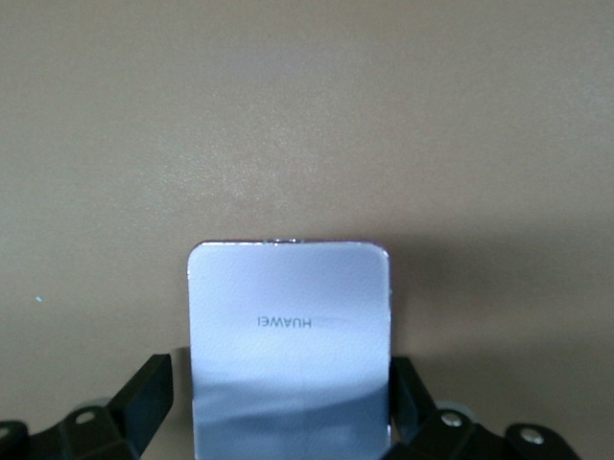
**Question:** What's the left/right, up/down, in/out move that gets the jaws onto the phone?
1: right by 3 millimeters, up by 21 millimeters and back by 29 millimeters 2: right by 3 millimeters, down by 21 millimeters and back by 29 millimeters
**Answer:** 1

